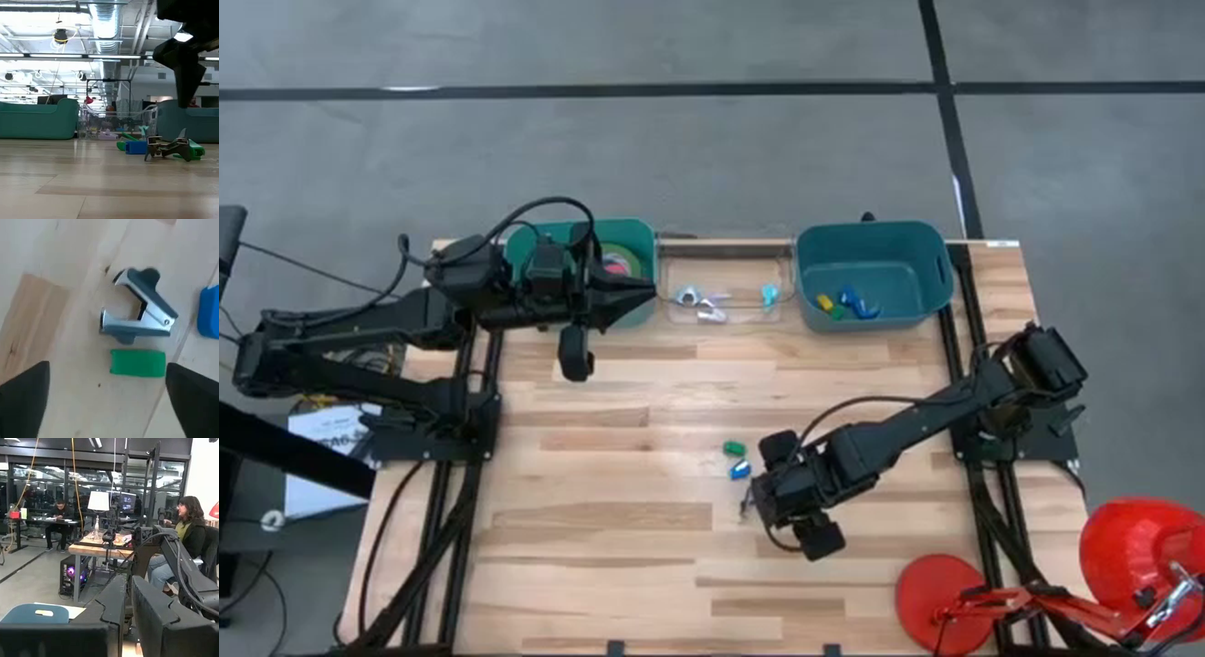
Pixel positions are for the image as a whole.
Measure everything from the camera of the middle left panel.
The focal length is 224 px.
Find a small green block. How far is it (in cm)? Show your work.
Pixel: (138, 362)
Edge pixels: (137, 376), (138, 349)
Apparent span = √((138 - 137)² + (376 - 349)²) = 27 px
True span ≈ 1.8 cm
Depth = focal length · true span / apparent span = 224 · 1.8 / 27 = 14.9 cm
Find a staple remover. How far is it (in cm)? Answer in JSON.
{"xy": [155, 311], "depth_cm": 15.5}
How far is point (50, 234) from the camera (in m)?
0.164
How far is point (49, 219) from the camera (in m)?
0.163
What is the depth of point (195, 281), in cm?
16.9
